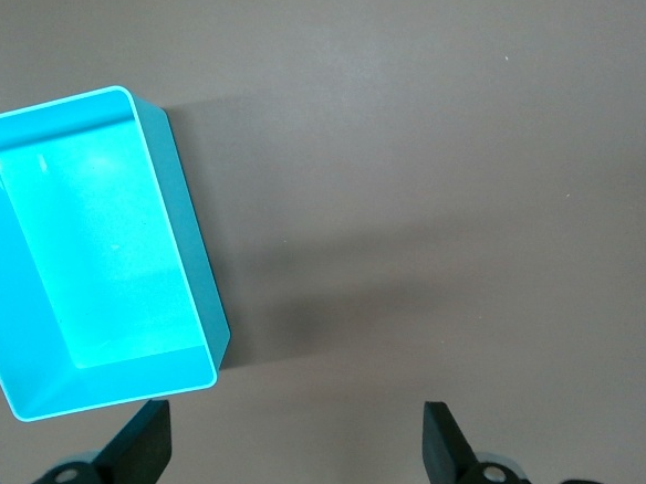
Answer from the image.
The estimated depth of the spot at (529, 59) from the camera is 0.477 meters.
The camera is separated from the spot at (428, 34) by 0.475 meters.
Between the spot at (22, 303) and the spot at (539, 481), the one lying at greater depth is the spot at (539, 481).
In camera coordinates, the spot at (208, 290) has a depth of 0.511 meters.
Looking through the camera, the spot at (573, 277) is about 0.532 meters away.
